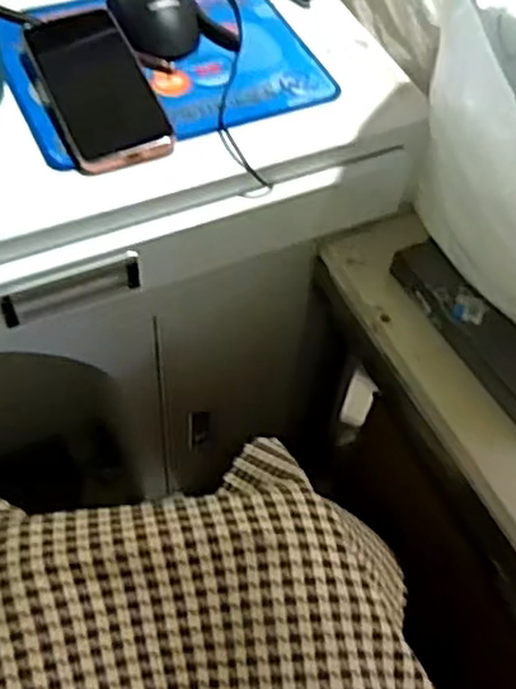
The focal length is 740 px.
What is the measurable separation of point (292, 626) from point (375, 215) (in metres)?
0.364

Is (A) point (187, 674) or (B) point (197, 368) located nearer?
(A) point (187, 674)

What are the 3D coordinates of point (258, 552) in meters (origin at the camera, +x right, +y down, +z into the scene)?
(0.001, 0.134, 0.468)

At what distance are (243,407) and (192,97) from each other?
0.381m

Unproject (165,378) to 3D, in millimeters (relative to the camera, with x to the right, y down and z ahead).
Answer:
(-94, 35, 752)

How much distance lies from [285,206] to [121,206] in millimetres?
136

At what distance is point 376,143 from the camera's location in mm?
618

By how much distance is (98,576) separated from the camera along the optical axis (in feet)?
1.522

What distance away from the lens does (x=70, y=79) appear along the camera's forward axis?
582 millimetres

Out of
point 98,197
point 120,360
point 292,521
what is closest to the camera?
point 292,521

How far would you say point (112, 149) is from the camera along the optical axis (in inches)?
22.21

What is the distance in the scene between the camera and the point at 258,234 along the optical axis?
2.029 ft

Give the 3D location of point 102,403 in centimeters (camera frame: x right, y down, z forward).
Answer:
(-23.1, 8.8, 109.7)

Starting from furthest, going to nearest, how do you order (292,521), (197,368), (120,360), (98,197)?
1. (197,368)
2. (120,360)
3. (98,197)
4. (292,521)

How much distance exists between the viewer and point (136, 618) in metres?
0.468

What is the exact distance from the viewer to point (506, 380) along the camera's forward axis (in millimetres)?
591

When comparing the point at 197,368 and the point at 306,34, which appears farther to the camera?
the point at 197,368

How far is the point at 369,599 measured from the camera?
472 millimetres

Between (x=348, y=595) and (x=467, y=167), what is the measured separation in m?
0.307

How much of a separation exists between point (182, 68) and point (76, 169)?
141 millimetres

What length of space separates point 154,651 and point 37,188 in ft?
1.101

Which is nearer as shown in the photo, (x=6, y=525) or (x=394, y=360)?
(x=6, y=525)

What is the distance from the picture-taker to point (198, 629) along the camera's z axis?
1.533 ft
